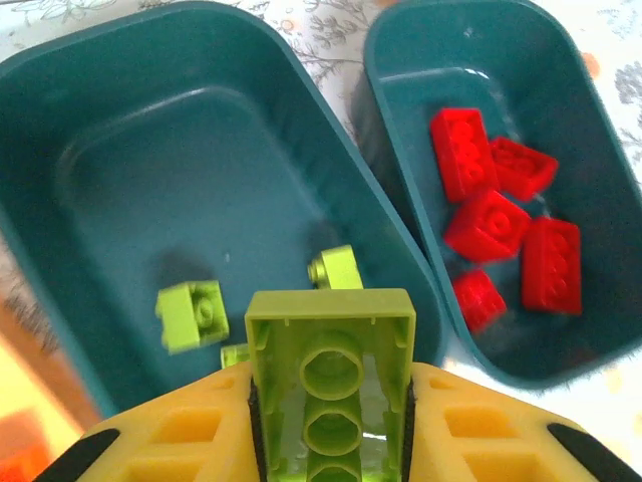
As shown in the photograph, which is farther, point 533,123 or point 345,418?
point 533,123

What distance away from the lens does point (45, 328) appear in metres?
0.214

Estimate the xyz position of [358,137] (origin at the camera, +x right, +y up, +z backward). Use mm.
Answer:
(24, 73, -273)

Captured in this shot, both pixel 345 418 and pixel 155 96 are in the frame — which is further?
pixel 155 96

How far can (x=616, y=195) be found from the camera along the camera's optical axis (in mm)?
265

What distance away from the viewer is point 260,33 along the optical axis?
22.0 centimetres

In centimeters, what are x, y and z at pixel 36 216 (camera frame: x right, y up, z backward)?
(-14.3, 1.3, -19.2)

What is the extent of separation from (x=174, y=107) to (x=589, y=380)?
14.01 inches

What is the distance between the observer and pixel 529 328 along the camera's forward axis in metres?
0.278

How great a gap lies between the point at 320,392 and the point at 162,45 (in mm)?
222

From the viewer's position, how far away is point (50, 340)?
0.694 ft

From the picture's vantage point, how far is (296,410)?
0.279ft

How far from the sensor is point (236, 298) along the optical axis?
241mm

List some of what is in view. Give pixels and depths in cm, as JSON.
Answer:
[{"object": "light green brick", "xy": [331, 342], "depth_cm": 7.6}]

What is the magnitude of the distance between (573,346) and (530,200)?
11.6cm

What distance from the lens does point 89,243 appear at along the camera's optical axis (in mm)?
226

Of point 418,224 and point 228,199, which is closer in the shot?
point 418,224

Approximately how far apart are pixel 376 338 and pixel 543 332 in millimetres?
248
